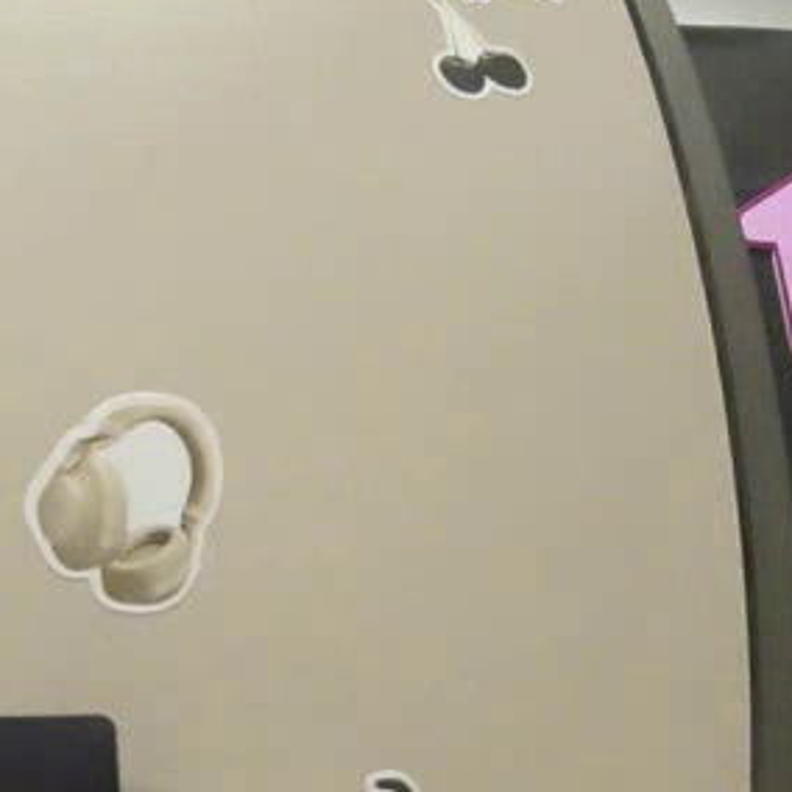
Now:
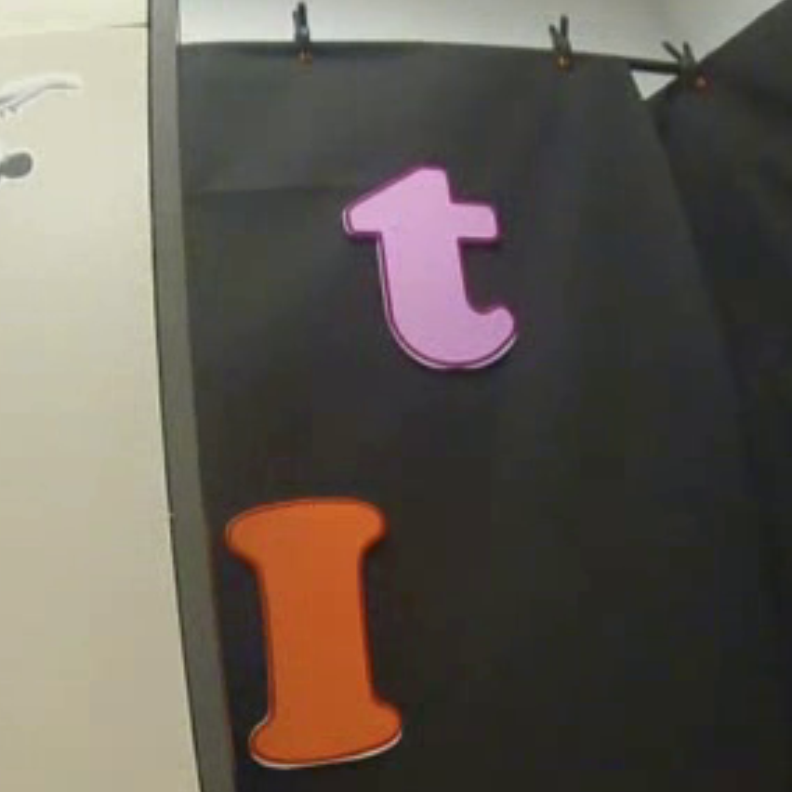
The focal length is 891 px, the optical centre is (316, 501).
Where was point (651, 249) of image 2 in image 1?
out of view
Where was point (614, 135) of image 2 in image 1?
out of view
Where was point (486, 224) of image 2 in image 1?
out of view
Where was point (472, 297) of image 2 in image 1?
out of view
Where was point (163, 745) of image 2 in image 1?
out of view
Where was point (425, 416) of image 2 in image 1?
out of view
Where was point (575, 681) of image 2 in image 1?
out of view
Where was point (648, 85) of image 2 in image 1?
out of view
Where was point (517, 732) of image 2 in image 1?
out of view
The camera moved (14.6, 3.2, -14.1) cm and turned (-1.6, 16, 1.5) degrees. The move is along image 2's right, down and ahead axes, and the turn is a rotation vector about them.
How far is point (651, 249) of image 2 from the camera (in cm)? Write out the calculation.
Match in image 1: out of view, so can't triangulate
Depth ≈ 103.3 cm
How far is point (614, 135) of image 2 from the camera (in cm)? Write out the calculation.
Match in image 1: out of view, so can't triangulate
Depth ≈ 106.8 cm
